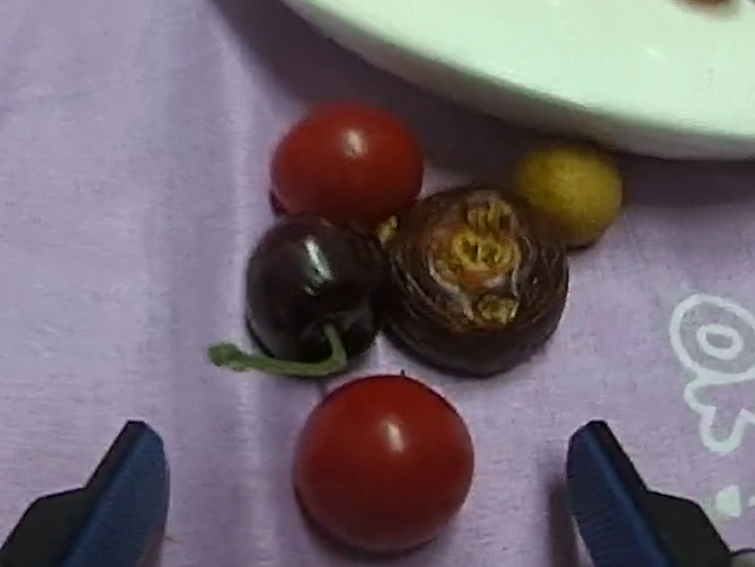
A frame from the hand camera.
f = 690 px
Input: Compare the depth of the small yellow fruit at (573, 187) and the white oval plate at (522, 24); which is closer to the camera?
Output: It looks like the small yellow fruit is nearer.
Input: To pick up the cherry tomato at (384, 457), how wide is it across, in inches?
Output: The cherry tomato at (384, 457): about 1.1 inches.
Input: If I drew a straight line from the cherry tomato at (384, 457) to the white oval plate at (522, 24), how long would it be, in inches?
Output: Close to 5.5 inches.
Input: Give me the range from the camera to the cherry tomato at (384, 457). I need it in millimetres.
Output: About 104 millimetres from the camera.
